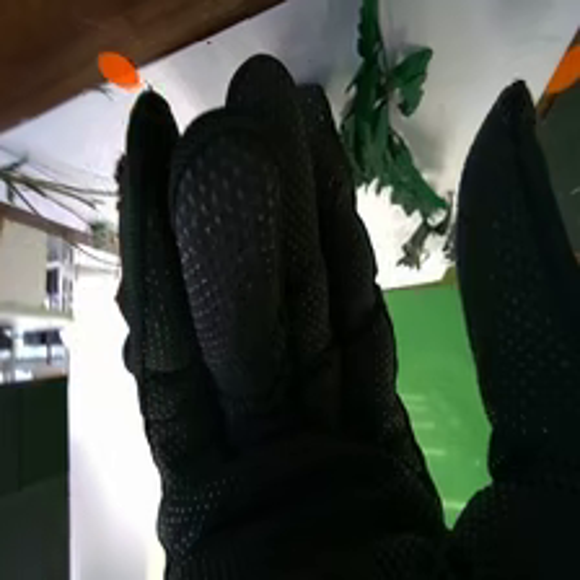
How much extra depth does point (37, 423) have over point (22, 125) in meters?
by 0.618 m
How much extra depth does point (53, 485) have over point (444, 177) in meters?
by 0.580 m
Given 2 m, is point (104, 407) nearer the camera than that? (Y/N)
N
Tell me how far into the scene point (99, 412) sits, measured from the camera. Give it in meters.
3.053 m from the camera.
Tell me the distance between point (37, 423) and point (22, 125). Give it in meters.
The distance is about 0.853 m.
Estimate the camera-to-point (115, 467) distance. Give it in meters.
Roughly 2.973 m from the viewpoint.
